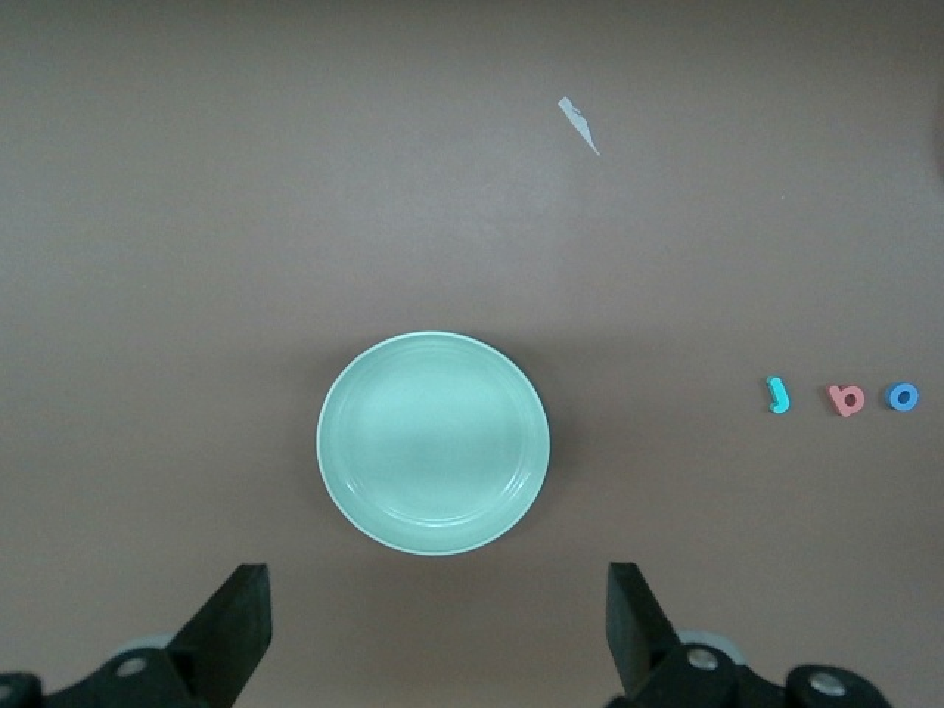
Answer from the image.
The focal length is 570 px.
<question>If the camera were level and pointing due north, would the pink letter be toward the east or west?</question>
<answer>east</answer>
<question>If someone accidentally deleted half the image and the pink letter survived, which half went, right or left?</question>
<answer>left</answer>
